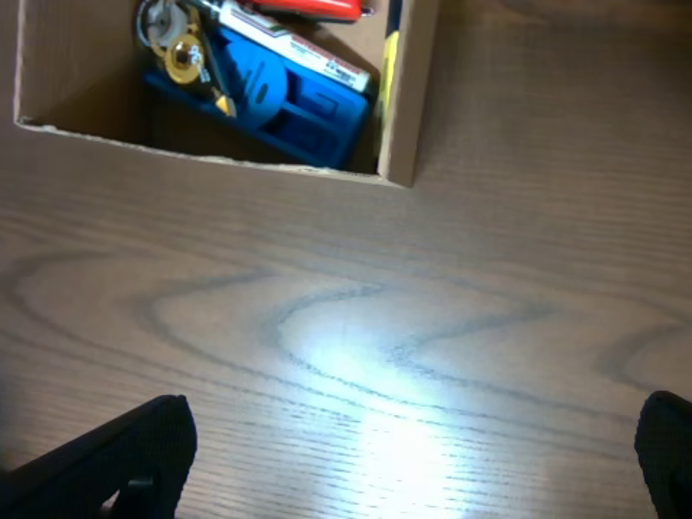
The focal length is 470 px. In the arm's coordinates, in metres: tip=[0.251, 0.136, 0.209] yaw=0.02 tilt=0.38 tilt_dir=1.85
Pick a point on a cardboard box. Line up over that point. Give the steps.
Cardboard box: at (85, 98)
Where the gripper would land: (447, 289)
Error right in the image ≈ -0.204 m
Error up in the image ≈ 0.114 m
Image right, in the arm's axes = (cos(yaw), sin(yaw)) = (cos(0.02), sin(0.02)) = (1.000, 0.020)
Image up, in the arm's axes = (-sin(yaw), cos(yaw)) = (-0.020, 1.000)
Move = error right × image right + error up × image up = -0.204 × (1.000, 0.020) + 0.114 × (-0.020, 1.000) = (-0.206, 0.110) m
Goal = tip + move = (0.251, 0.136) + (-0.206, 0.110) = (0.045, 0.246) m
Length of the move = √((-0.206)² + 0.110²) = 0.234 m
Lined up before moving (within 0.02 m)? 0.234 ≥ 0.02, so no
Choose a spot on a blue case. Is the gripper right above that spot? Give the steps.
Blue case: at (303, 113)
Where the gripper would land: (447, 289)
Error right in the image ≈ -0.088 m
Error up in the image ≈ 0.112 m
Image right, in the arm's axes = (cos(yaw), sin(yaw)) = (cos(0.02), sin(0.02)) = (1.000, 0.020)
Image up, in the arm's axes = (-sin(yaw), cos(yaw)) = (-0.020, 1.000)
Move = error right × image right + error up × image up = -0.088 × (1.000, 0.020) + 0.112 × (-0.020, 1.000) = (-0.090, 0.110) m
Goal = tip + move = (0.251, 0.136) + (-0.090, 0.110) = (0.161, 0.246) m
Length of the move = √((-0.090)² + 0.110²) = 0.142 m
Lined up (within 0.02 m)? 0.142 ≥ 0.02, so no
